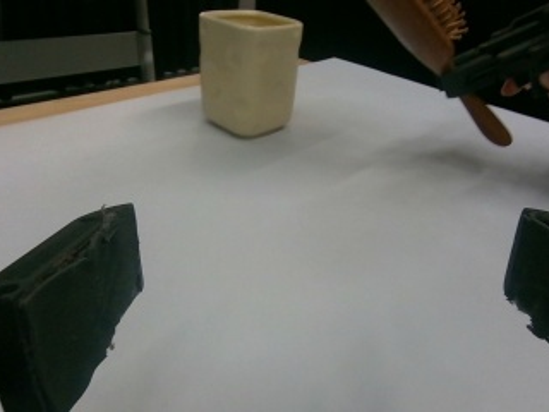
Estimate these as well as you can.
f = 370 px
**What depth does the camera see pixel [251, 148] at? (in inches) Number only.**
14.8

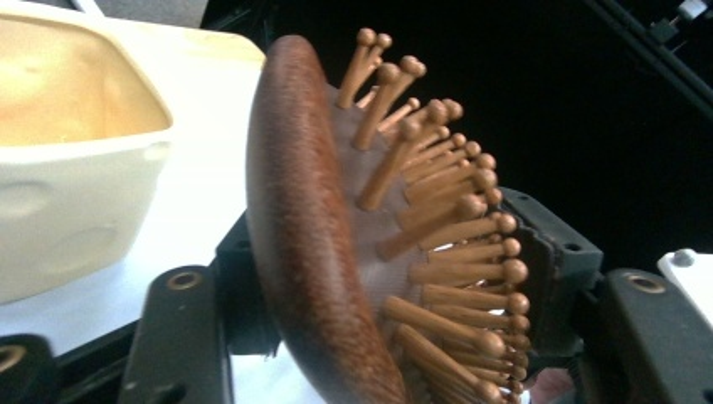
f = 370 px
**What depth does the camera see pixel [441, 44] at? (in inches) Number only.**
41.1

